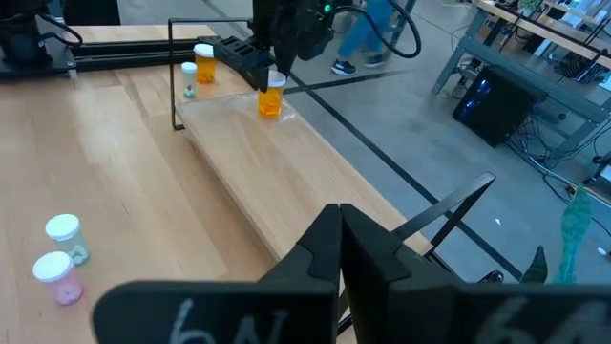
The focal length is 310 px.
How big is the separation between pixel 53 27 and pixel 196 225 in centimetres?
50.7

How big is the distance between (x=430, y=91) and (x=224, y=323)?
11.175 feet

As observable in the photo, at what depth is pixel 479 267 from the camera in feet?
5.260

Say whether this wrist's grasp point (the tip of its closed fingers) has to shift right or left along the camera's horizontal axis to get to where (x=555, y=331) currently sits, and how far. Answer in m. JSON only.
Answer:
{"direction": "right", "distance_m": 0.018}

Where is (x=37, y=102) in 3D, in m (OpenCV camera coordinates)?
(-0.430, -0.105, 0.488)

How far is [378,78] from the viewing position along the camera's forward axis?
9.818 feet

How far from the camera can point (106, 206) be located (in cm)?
38.9

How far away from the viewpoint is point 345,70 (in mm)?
2901

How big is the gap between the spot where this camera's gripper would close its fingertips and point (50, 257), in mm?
296

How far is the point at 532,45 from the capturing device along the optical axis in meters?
2.811

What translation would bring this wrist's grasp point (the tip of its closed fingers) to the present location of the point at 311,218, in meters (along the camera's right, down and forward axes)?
(-0.002, 0.047, 0.292)

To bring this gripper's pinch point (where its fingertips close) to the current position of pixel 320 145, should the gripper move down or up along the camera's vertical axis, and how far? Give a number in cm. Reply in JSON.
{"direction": "up", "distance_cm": 5.6}

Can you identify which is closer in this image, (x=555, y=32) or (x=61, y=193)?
(x=61, y=193)

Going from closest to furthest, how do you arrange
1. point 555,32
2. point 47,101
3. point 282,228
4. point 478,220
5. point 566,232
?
1. point 566,232
2. point 282,228
3. point 47,101
4. point 478,220
5. point 555,32

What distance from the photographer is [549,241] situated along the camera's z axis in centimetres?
190.1

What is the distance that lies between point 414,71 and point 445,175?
1.693 metres

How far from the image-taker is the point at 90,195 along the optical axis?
394 mm

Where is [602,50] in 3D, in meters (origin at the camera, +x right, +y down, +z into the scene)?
(1.832, -0.722, 1.868)

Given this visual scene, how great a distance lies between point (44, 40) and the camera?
52.9 centimetres

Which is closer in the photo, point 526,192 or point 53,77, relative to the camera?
point 53,77

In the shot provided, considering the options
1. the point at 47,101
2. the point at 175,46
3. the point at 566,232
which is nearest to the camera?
the point at 566,232

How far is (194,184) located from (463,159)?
2.331 metres

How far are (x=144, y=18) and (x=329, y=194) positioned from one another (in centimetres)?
262.2

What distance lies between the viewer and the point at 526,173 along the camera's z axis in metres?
2.420

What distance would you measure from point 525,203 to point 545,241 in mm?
319

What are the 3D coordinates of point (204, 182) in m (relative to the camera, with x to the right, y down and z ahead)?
(-0.149, 0.022, 0.458)

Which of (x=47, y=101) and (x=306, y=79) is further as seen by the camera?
(x=306, y=79)
